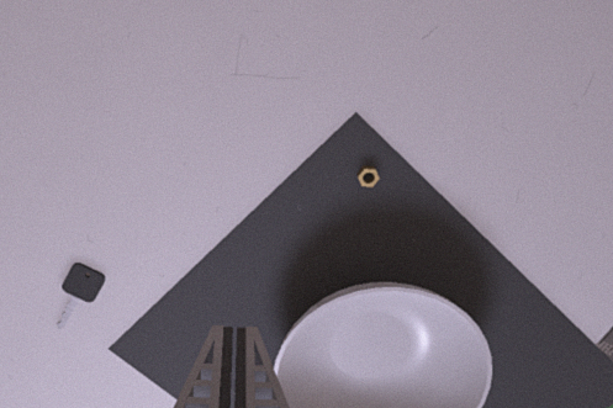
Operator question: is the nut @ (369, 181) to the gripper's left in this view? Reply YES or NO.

NO

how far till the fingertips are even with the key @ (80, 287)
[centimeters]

26.8 cm along the approach axis.

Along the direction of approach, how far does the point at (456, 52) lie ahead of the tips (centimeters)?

The point at (456, 52): 27.5 cm.

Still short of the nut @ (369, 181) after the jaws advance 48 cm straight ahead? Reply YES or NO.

NO

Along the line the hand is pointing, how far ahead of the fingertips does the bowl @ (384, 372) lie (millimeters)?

Estimated 270 mm.

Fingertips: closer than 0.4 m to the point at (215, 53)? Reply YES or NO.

YES

